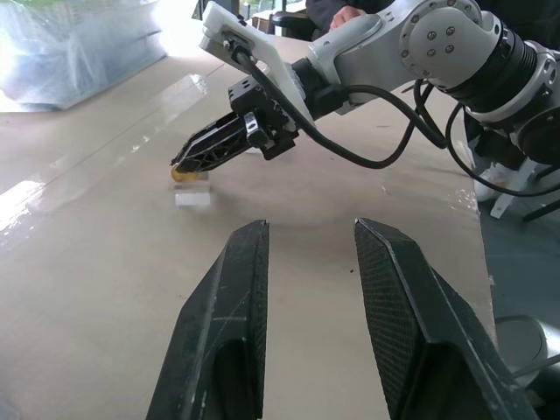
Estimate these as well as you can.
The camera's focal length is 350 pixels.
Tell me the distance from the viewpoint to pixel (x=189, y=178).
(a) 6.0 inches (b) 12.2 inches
(b) 12.2 inches
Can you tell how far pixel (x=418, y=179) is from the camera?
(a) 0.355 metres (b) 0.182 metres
(a) 0.355 metres
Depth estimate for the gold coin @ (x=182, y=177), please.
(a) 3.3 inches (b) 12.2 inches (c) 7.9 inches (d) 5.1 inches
(b) 12.2 inches
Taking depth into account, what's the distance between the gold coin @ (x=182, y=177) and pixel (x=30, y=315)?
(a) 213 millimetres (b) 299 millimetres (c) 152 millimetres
(c) 152 millimetres
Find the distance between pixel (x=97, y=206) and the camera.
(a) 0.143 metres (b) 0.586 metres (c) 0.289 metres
(c) 0.289 metres
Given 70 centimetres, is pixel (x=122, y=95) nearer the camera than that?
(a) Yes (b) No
(a) Yes
